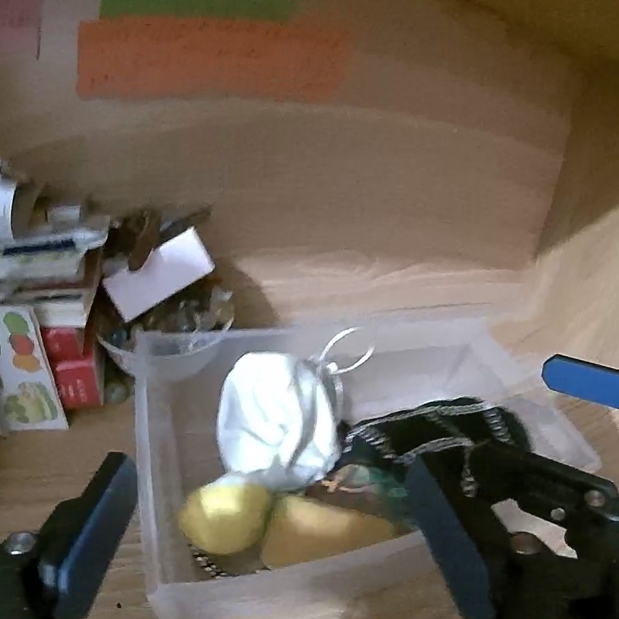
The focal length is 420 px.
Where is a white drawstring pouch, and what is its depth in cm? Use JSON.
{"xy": [279, 414], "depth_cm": 22.4}
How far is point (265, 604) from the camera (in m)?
0.165
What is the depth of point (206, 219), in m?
0.331
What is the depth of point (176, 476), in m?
0.248
